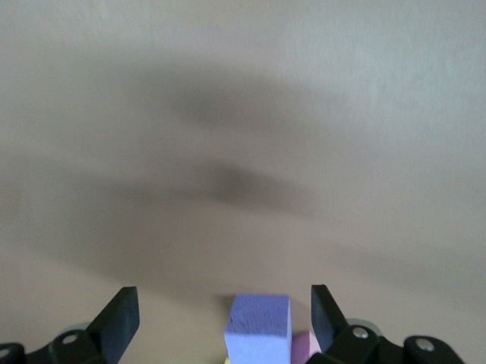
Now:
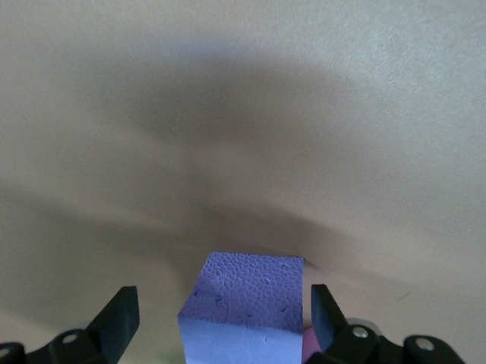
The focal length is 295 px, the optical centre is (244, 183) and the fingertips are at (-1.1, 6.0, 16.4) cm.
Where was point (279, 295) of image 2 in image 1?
[276, 318]
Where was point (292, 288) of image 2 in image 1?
[283, 314]
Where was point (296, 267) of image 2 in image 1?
[285, 303]
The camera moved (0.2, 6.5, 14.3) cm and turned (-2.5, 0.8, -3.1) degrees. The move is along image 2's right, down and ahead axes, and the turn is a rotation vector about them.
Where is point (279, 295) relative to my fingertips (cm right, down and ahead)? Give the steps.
Same point in image 1: (276, 318)
Lens distortion: small
Corrected for the turn = (276, 318) rotated by (2.5, -0.8, 3.1) degrees = (264, 304)
Parallax in x = 264 - 279 = -15 px
Pixels from centre = 264 - 244 = 20 px
Depth = (focal length * move right - pixels from centre * move ahead) / parallax = (295 * 0.2 - 20 * 14.3) / (-15) = (59 - 286) / (-15) = -227 / (-15) = 15.1 cm
Right of the camera = (x - centre x) * depth / focal length = (279 - 244) * 15.1 / 295 = 1.8 cm
Down from the camera = (y - centre y) * depth / focal length = (295 - 183) * 15.1 / 295 = 5.7 cm
From the fingertips = (right, down, depth) - fingertips = (1.8, 5.7, 15.1) - (-1.1, 6.0, 16.4) = (2.9, -0.3, -1.3) cm
If I closed now, would that point be between the fingertips? maybe
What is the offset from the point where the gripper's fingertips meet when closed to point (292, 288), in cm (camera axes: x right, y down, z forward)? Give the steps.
Same point in image 1: (283, 314)
Lens distortion: small
Corrected for the turn = (283, 314) rotated by (2.5, -0.8, 3.1) degrees = (271, 300)
Parallax in x = 271 - 292 = -21 px
Pixels from centre = 271 - 244 = 27 px
Depth = (focal length * move right - pixels from centre * move ahead) / parallax = (295 * 0.2 - 27 * 14.3) / (-21) = (59 - 386.1) / (-21) = -327.1 / (-21) = 15.6 cm
Right of the camera = (x - centre x) * depth / focal length = (292 - 244) * 15.6 / 295 = 2.5 cm
Down from the camera = (y - centre y) * depth / focal length = (288 - 183) * 15.6 / 295 = 5.6 cm
From the fingertips = (right, down, depth) - fingertips = (2.5, 5.6, 15.6) - (-1.1, 6.0, 16.4) = (3.6, -0.4, -0.8) cm
If I closed now, would that point be between the fingertips? maybe
